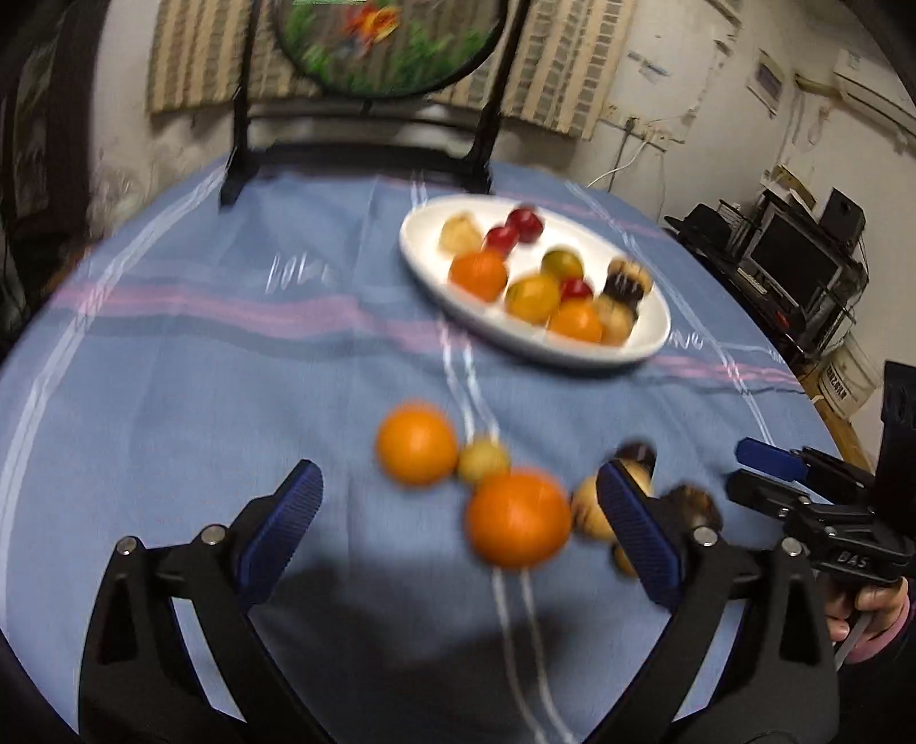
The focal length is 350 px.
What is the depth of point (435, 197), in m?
0.441
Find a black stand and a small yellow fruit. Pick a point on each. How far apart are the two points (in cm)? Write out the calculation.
Black stand: pixel (469, 171), depth ≈ 45.3 cm
Small yellow fruit: pixel (485, 458), depth ≈ 15.9 cm
Gap in the image plane ≈ 31.8 cm
Depth gap = 45.3 − 15.9 = 29.4 cm
Straight-line distance = √(gap in the image plane² + depth gap²) = √(31.8² + 29.4²) = 43.3 cm
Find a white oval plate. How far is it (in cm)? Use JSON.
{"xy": [421, 228], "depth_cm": 30.3}
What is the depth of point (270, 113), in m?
0.322
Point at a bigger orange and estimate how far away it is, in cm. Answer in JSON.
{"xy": [516, 518], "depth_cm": 12.6}
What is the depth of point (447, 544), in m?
0.144
